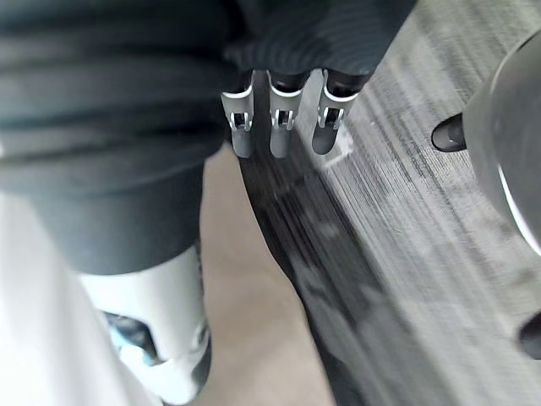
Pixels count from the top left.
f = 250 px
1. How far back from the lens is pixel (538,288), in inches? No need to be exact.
About 18 inches
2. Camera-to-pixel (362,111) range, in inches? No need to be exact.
About 24 inches
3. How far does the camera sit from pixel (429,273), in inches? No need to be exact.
About 22 inches
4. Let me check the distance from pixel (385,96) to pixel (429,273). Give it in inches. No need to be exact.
About 16 inches
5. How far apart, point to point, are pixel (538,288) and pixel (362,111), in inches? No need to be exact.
About 20 inches
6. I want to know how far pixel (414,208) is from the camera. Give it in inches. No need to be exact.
About 22 inches
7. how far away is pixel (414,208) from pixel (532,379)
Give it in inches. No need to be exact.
About 16 inches
